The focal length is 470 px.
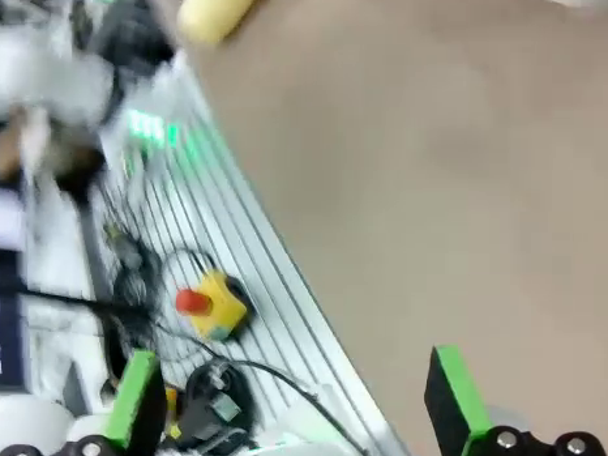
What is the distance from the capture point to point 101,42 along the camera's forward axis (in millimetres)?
1823

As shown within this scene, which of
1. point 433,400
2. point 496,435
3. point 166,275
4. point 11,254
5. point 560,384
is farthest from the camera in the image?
point 11,254

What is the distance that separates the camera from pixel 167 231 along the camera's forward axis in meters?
0.881

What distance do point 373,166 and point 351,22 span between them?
16.9 cm

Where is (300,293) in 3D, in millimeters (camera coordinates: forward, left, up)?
(617, 4, -86)

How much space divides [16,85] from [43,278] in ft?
2.345

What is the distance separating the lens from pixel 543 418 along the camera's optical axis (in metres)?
0.250

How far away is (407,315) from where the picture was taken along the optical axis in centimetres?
33.7

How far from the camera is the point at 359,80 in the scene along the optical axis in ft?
1.392

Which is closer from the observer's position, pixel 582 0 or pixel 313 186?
pixel 582 0

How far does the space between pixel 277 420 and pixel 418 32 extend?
0.480 metres

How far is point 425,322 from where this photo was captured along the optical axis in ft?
1.066

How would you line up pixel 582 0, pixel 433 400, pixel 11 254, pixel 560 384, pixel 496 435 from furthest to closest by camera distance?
1. pixel 11 254
2. pixel 582 0
3. pixel 560 384
4. pixel 433 400
5. pixel 496 435

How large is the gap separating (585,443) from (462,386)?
36 millimetres

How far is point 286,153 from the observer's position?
1.538 feet

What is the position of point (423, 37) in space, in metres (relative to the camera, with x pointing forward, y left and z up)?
(0.382, -0.104, 0.167)

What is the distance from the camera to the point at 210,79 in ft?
2.013

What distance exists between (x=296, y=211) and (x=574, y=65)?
272 mm

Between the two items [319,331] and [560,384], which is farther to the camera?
[319,331]

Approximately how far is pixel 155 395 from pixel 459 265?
0.248 meters

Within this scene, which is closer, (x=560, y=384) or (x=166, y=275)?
(x=560, y=384)

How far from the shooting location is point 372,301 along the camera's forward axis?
1.183 ft

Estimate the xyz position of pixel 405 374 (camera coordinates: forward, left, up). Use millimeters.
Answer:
(326, -74, -106)
